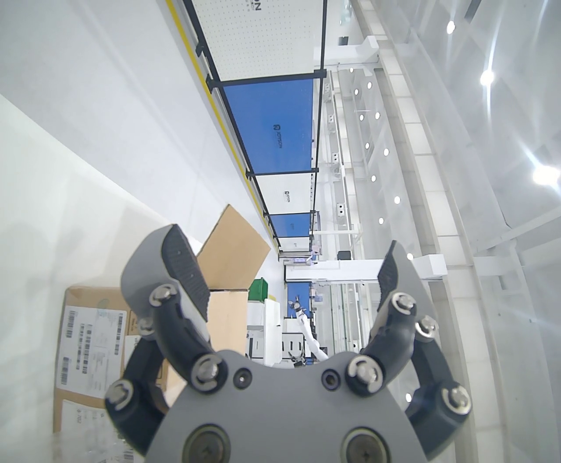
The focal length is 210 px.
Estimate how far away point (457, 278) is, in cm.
440.7
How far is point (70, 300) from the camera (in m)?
0.25
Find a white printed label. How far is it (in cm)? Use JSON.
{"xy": [90, 352], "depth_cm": 22.9}
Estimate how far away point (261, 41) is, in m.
1.69
